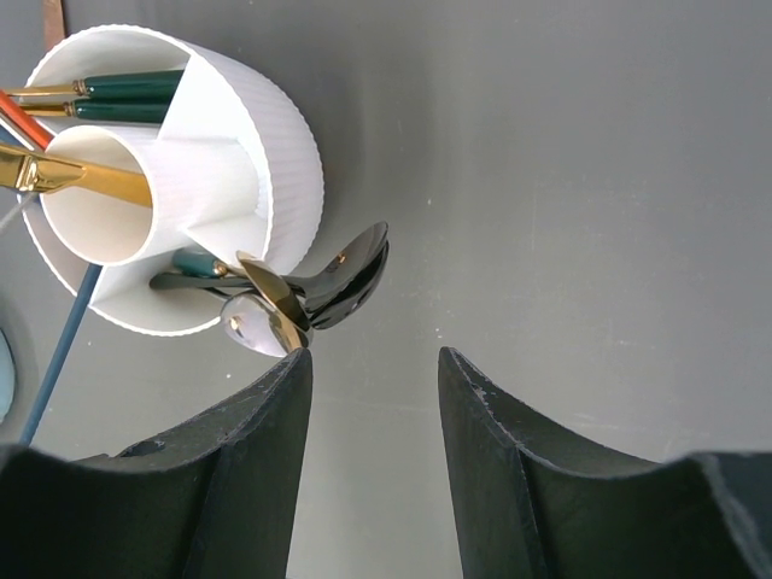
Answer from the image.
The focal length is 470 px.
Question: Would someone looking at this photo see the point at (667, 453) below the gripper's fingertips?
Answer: yes

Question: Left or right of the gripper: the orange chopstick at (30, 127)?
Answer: left

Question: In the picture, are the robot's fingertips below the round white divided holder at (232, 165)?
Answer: yes

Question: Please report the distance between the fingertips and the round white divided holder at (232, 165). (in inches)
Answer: 6.2

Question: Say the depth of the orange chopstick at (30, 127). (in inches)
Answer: 8.8

